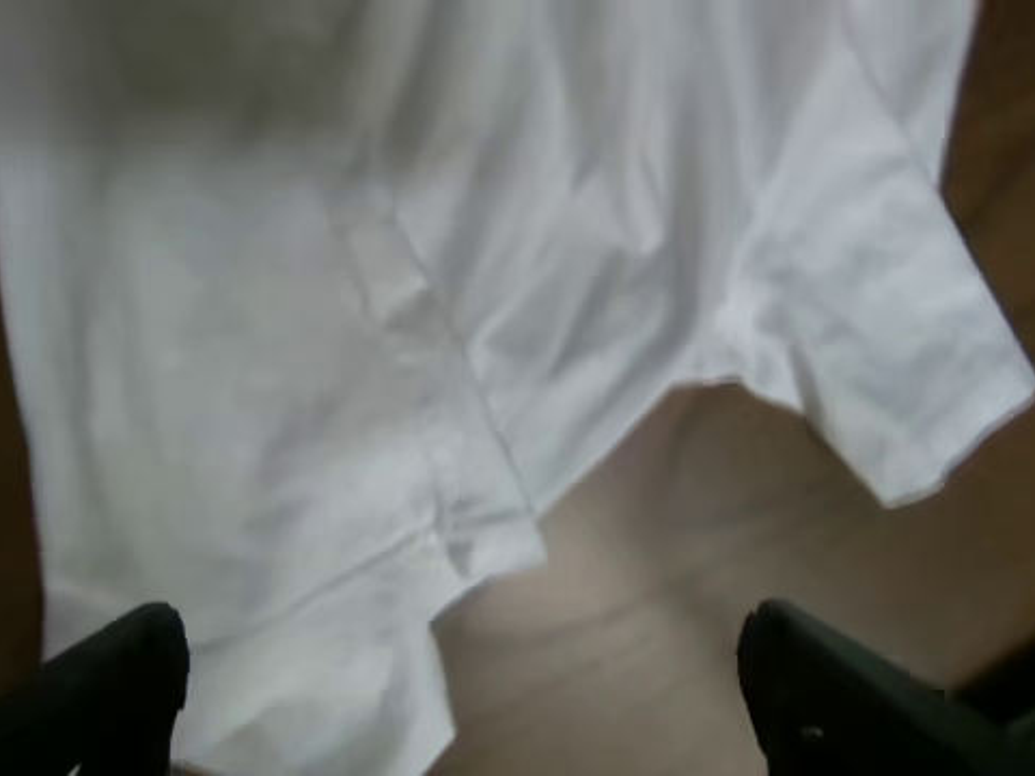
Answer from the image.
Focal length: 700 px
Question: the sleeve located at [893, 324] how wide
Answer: 9.6 cm

